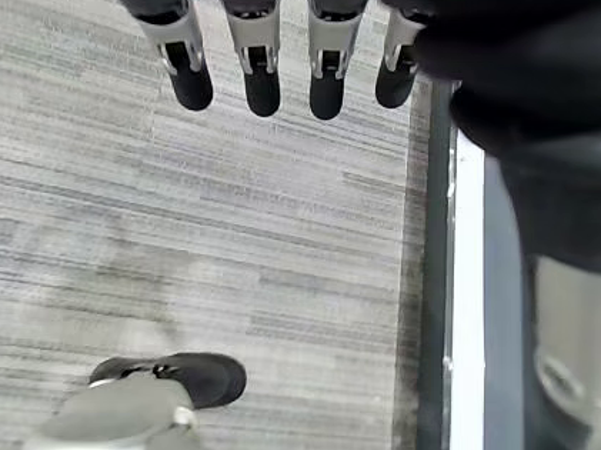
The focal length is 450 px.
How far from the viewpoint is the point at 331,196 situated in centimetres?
70.3

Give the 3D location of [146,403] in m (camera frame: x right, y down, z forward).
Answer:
(-0.100, 0.116, 0.303)

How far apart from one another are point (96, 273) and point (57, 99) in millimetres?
235

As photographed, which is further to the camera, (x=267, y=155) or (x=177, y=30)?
(x=267, y=155)

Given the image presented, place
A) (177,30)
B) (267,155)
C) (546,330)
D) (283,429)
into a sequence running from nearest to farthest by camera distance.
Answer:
(546,330) < (177,30) < (283,429) < (267,155)

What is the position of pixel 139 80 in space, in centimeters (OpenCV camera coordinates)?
(-22.9, -20.6, 64.4)

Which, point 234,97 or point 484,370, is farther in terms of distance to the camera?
point 234,97

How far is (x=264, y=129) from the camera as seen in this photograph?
0.692 meters

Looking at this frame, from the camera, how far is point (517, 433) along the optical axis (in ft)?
1.761

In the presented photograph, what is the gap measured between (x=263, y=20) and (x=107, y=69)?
56.5 centimetres

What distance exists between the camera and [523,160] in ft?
0.161

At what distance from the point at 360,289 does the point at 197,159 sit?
1.015 feet

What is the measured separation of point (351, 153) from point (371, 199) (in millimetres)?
83

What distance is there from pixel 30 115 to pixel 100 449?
49.3 cm

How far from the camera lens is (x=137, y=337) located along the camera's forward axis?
57.2 centimetres

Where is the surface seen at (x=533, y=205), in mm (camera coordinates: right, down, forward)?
(29, -2, 54)

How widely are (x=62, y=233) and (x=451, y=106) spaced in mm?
598

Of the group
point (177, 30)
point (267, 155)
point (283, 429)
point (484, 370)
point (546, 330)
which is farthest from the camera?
point (267, 155)

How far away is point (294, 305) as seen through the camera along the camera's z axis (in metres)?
0.645

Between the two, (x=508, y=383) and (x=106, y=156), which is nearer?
(x=508, y=383)

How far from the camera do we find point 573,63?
0.135 ft

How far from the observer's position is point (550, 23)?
1.63 inches

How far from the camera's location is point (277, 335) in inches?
24.72
